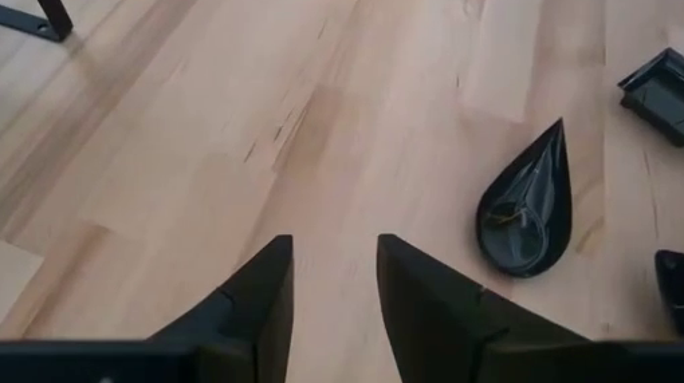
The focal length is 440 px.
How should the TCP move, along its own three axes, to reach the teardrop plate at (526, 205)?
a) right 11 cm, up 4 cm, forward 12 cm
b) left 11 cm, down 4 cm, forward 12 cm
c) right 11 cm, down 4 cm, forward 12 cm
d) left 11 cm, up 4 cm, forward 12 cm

c)

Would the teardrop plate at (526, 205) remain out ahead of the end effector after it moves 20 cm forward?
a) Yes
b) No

b)

